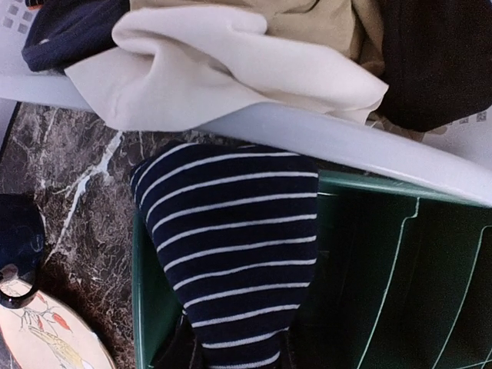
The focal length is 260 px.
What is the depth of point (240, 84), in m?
0.08
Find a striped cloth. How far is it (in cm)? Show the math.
Location: (227, 213)
Endpoints: (157, 255), (315, 257)
Apparent size = sqrt((315 - 157)^2 + (257 - 255)^2) = 158 px
Real size: about 4.9 cm
Distance from the camera = focal length * real size / apparent size = 260 * 4.9 / 158 = 8.1 cm
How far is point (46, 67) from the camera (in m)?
0.10
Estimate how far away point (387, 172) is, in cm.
7.5
